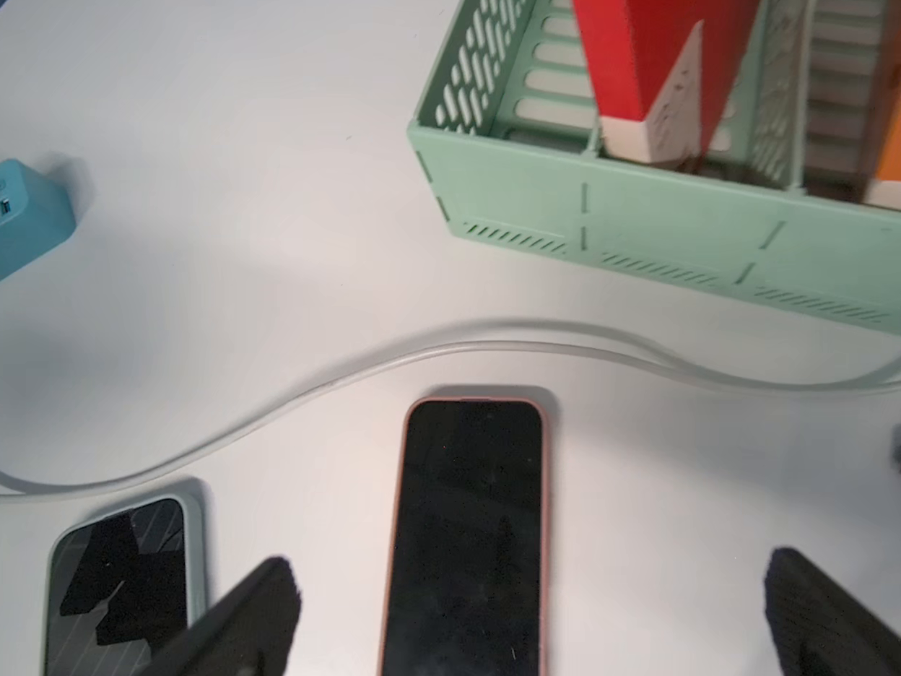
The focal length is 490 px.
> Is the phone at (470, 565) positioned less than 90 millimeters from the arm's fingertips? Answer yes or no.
No.
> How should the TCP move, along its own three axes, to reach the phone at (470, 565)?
24 millimeters left, then 118 millimeters down, then 88 millimeters forward.
